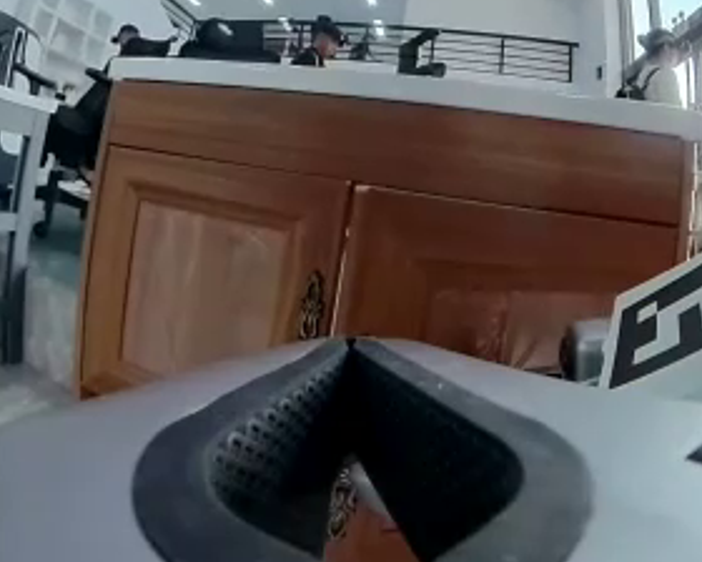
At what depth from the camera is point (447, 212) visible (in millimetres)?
364

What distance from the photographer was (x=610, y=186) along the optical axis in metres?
0.325

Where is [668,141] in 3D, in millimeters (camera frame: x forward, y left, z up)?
(302, -332, 119)

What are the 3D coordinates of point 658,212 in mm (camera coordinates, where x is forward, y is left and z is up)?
(320, -313, 48)

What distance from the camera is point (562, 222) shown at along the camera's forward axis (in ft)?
1.123

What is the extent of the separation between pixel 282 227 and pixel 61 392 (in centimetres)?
129.8

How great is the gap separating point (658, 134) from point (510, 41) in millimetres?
9325

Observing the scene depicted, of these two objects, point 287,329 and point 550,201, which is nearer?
point 550,201

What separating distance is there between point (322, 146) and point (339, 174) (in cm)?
3.6

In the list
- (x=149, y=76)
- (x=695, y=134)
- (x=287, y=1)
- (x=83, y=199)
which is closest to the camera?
(x=695, y=134)

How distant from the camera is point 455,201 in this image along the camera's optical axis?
0.360 meters

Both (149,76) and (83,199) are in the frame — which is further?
(83,199)

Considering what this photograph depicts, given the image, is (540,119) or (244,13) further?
(244,13)

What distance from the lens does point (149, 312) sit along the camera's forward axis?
0.474 meters

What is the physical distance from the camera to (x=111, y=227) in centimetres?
46.4

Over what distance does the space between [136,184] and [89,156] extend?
6.405 ft

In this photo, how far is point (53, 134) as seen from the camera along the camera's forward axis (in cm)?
162.2

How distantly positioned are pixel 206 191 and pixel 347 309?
211 mm

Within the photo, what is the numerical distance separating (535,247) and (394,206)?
146 millimetres

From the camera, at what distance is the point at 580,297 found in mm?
357

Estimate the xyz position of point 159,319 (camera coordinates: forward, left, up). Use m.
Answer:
(0.472, 0.244, -0.060)

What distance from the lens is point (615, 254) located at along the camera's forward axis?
1.115ft

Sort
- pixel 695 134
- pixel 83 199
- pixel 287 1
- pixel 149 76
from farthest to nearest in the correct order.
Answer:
pixel 287 1
pixel 83 199
pixel 149 76
pixel 695 134
